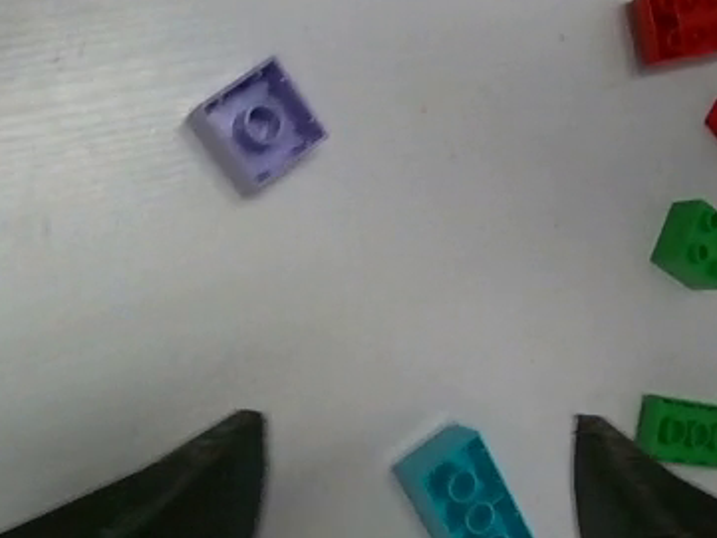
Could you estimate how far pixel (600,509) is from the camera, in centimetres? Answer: 11.5 centimetres
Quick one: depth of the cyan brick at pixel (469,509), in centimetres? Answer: 29.7 centimetres
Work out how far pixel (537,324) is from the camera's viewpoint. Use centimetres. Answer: 33.3 centimetres
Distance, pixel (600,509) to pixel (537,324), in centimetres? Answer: 22.1 centimetres
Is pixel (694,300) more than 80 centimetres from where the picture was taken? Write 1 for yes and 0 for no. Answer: 0
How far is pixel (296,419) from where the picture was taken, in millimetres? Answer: 291 millimetres
